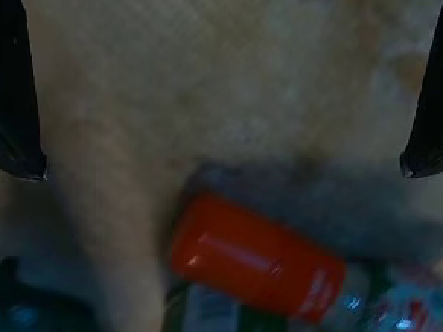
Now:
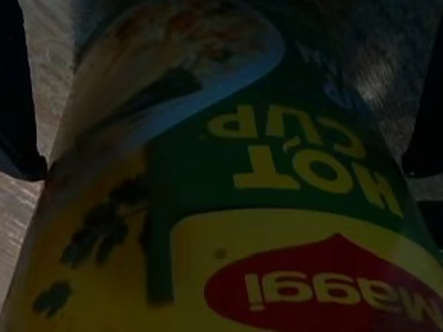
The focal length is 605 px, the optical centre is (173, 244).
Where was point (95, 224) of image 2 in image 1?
moved
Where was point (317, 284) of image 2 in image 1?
moved
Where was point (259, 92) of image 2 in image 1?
moved
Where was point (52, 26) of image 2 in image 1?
out of view
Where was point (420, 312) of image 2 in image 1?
on the gripper
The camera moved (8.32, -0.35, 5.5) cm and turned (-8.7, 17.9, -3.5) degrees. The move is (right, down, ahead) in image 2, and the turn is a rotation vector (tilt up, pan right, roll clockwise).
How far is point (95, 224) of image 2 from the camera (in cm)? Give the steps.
In image 1: it moved, so can't triangulate
Depth by eye ≈ 7.5 cm
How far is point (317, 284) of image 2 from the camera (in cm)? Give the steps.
In image 1: it moved, so can't triangulate
Depth by eye ≈ 6.4 cm
